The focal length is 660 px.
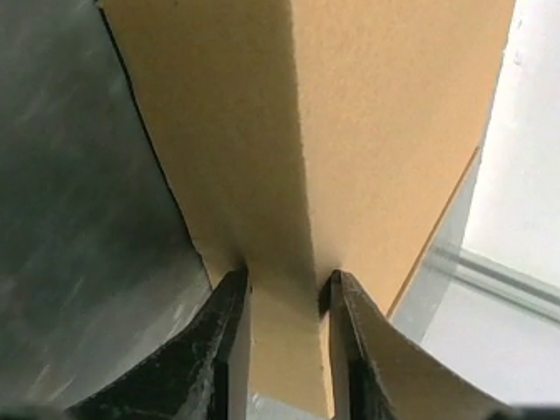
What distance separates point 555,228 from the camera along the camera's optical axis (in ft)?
1.952

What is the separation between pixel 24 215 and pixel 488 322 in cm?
64.6

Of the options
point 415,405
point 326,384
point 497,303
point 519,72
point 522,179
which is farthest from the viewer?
point 497,303

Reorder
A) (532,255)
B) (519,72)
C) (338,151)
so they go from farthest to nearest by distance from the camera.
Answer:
(532,255)
(519,72)
(338,151)

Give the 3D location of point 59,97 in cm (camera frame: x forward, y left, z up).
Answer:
(9.5, 3.2, 1.6)

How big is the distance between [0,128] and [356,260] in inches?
3.98

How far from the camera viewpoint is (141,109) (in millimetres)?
112

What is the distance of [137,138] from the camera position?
0.378 ft

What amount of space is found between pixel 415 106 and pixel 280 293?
0.202ft

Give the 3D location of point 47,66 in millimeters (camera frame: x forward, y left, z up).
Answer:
(91, 32, 20)

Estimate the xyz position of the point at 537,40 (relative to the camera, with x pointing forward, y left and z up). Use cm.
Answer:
(44.3, -17.7, 11.6)

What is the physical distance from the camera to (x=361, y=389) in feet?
0.285

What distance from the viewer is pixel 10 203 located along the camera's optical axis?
0.095 metres

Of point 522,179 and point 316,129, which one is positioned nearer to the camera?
point 316,129

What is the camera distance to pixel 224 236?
0.138m

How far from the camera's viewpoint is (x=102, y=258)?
12.0 centimetres

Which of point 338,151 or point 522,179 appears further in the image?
point 522,179

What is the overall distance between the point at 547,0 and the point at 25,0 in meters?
0.403

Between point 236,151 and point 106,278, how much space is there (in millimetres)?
35

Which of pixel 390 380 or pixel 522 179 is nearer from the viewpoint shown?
pixel 390 380

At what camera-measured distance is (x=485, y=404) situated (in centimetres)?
7.8

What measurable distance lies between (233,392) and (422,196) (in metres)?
0.139

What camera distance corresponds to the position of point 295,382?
18.6 centimetres
